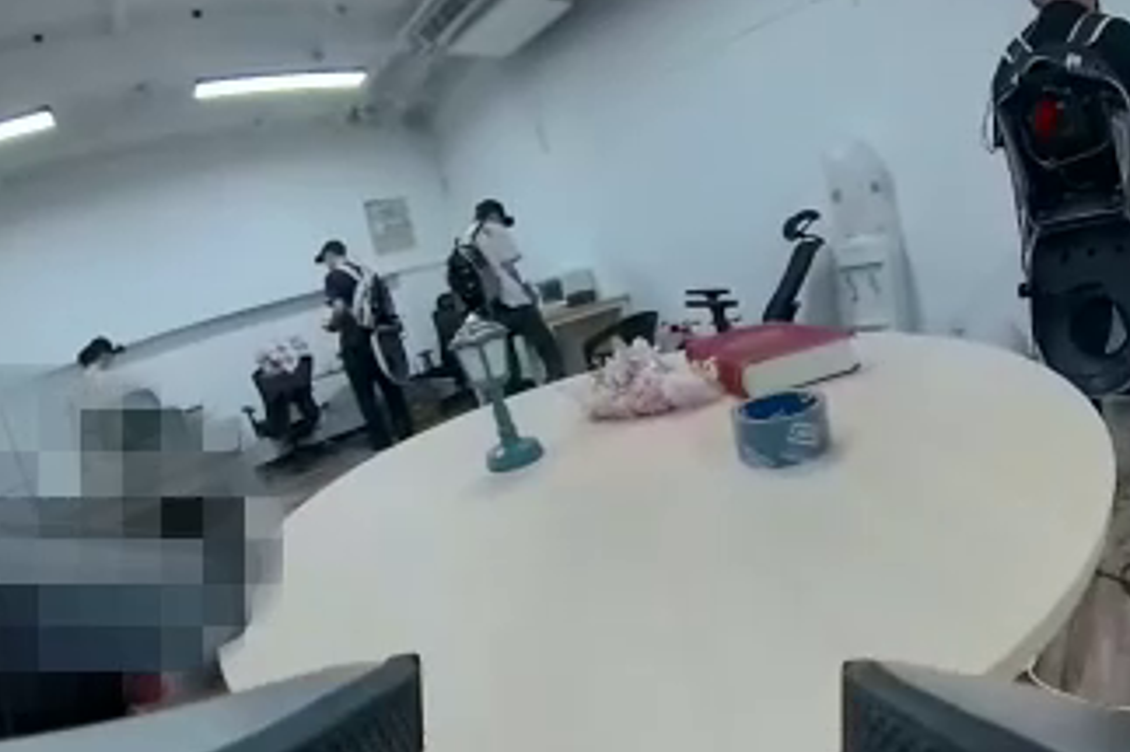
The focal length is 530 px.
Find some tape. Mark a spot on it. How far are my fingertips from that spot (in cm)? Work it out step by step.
Where the fingertips would meet: at (576, 653), depth ≈ 10.7 cm
Tape: at (785, 428), depth ≈ 46.1 cm
Ahead = object depth − fingertip depth = 46.1 − 10.7 = 35.4 cm
Right of the fingertips ≈ 16.5 cm
Down from the fingertips ≈ -3.2 cm
Straight-line distance = √(ahead² + right² + down²) = √(35.4² + 16.5² + (-3.2)²) = 39.2 cm
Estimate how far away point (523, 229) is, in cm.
472.9
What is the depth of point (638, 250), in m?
3.832
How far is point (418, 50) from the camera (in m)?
3.708
